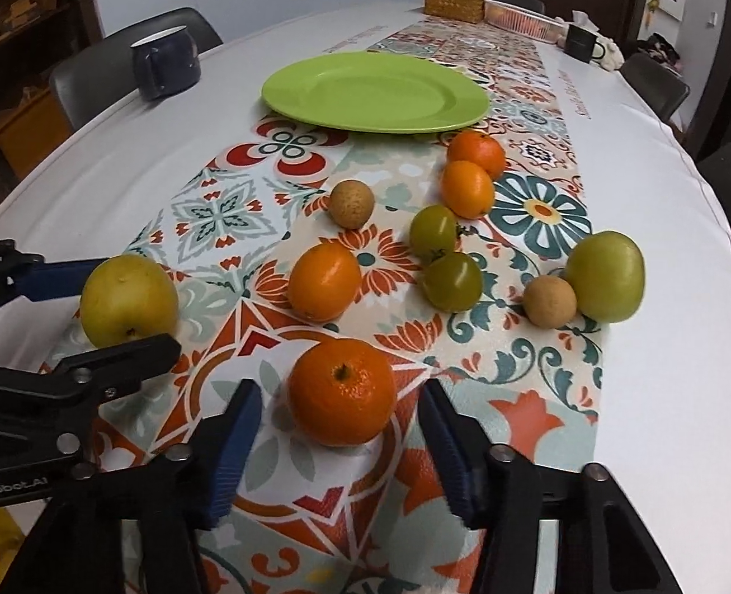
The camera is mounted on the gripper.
d(the spot at pixel (256, 448), the spot at pixel (462, 162)) (cm) = 18.9
camera depth of the spot at pixel (317, 132) (cm) = 26.1
depth of the spot at pixel (471, 89) (cm) = 29.6
camera proximity the spot at pixel (462, 162) vs the spot at pixel (256, 448) = spot at pixel (256, 448)
the spot at pixel (368, 173) z-depth (cm) = 22.9
viewer distance to the spot at pixel (202, 55) (cm) = 44.3
Distance (the spot at pixel (471, 89), the spot at pixel (271, 572)) (cm) = 40.1
